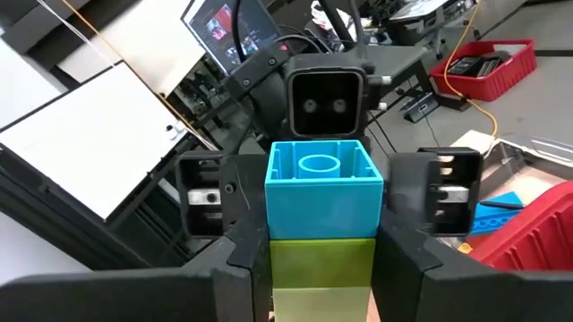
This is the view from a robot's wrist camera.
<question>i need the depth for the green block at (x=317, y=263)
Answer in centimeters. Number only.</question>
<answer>9.0</answer>
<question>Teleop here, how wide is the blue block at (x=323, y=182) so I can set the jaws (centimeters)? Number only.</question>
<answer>3.3</answer>
